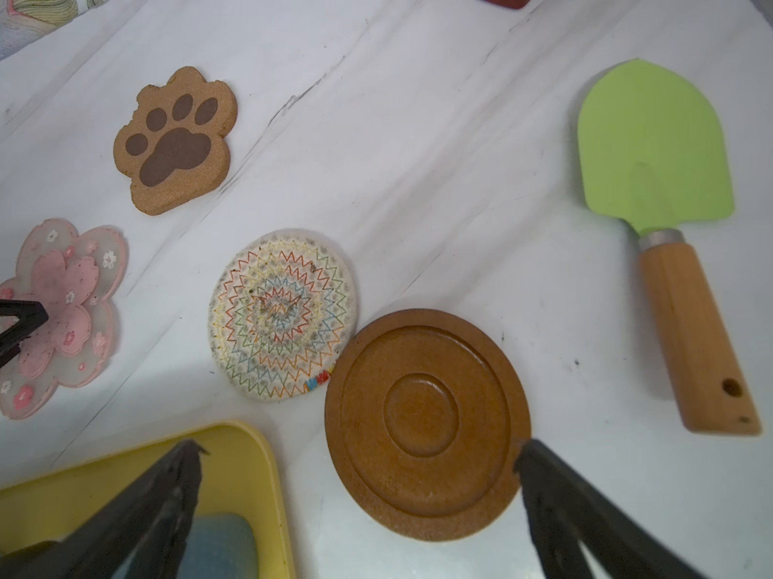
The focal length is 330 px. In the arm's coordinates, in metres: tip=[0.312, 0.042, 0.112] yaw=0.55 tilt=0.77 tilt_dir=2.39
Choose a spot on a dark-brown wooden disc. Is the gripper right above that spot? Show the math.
Dark-brown wooden disc: at (426, 421)
Going straight down, the gripper lands at: (393, 414)
Offset right in the image ≈ 0.018 m
Offset up in the image ≈ -0.003 m
Image right, in the arm's axes = (cos(yaw), sin(yaw)) = (cos(0.55), sin(0.55)) = (0.853, 0.523)
Image up, in the arm's axes = (-sin(yaw), cos(yaw)) = (-0.523, 0.853)
Move = offset right × image right + offset up × image up = 0.018 × (0.853, 0.523) + (-0.003) × (-0.523, 0.853) = (0.017, 0.007) m
New position = tip + move = (0.312, 0.042) + (0.017, 0.007) = (0.329, 0.049) m
Distance to move = √(0.017² + 0.007²) = 0.018 m
Lined up (within 0.02 m)? 0.018 < 0.02, so yes
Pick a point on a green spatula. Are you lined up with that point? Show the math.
Green spatula: at (651, 145)
Going straight down, the gripper lands at: (393, 414)
Offset right in the image ≈ 0.152 m
Offset up in the image ≈ 0.137 m
Image right, in the arm's axes = (cos(yaw), sin(yaw)) = (cos(0.55), sin(0.55)) = (0.853, 0.523)
Image up, in the arm's axes = (-sin(yaw), cos(yaw)) = (-0.523, 0.853)
Move = offset right × image right + offset up × image up = 0.152 × (0.853, 0.523) + 0.137 × (-0.523, 0.853) = (0.058, 0.196) m
New position = tip + move = (0.312, 0.042) + (0.058, 0.196) = (0.370, 0.238) m
Distance to move = √(0.058² + 0.196²) = 0.204 m
Lined up (within 0.02 m)? 0.204 ≥ 0.02, so no
